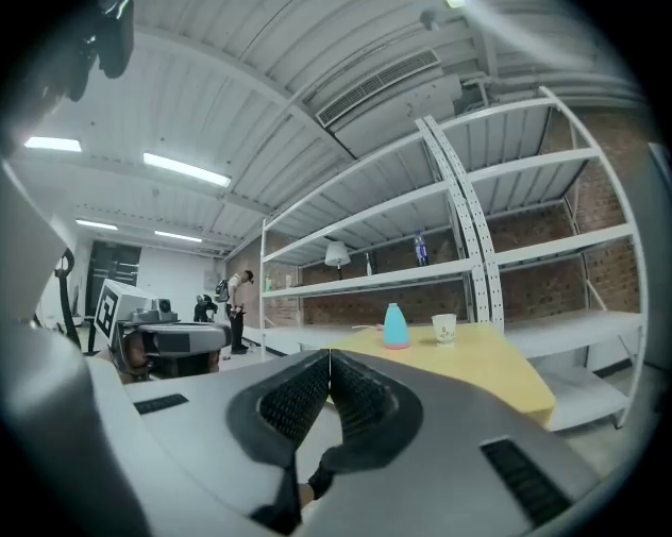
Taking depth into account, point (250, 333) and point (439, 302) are 3.64 m apart.
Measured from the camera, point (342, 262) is 1.38 m away.
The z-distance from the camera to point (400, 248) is 1.47 m.
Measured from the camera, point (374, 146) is 1.57 m away.
